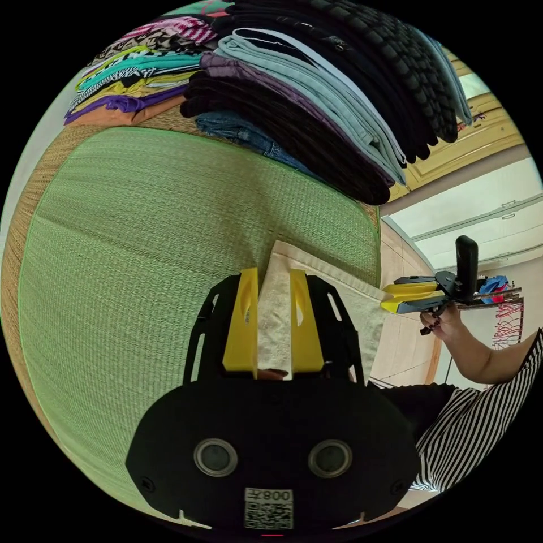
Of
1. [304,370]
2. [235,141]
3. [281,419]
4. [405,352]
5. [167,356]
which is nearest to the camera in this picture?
[281,419]

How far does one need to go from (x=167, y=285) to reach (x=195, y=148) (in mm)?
221

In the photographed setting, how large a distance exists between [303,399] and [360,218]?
13.48 inches

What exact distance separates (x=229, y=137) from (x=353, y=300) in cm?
35.3

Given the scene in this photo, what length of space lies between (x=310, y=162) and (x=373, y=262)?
22.7cm

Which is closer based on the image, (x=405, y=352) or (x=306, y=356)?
(x=306, y=356)

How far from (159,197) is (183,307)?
15.0cm

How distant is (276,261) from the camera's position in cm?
20.9

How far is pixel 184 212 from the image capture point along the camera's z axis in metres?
0.176

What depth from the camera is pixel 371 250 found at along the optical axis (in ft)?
0.958

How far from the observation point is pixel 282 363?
0.194 metres

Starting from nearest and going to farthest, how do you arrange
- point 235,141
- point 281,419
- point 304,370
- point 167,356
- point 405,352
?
point 281,419 → point 304,370 → point 167,356 → point 235,141 → point 405,352

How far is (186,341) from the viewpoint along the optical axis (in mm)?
161

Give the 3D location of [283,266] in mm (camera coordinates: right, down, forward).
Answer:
(10, -13, 210)

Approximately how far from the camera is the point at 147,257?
6.06 inches

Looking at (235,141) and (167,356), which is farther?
(235,141)

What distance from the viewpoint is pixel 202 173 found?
7.48 inches

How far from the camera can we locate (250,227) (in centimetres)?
20.7

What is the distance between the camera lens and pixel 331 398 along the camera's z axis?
0.147 ft

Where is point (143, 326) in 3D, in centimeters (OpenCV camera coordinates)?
(-15.6, 5.8, 14.3)

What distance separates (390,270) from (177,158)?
1786mm

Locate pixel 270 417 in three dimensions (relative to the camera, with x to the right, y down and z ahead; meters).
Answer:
(-0.002, 0.046, 0.040)

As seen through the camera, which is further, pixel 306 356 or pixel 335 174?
pixel 335 174
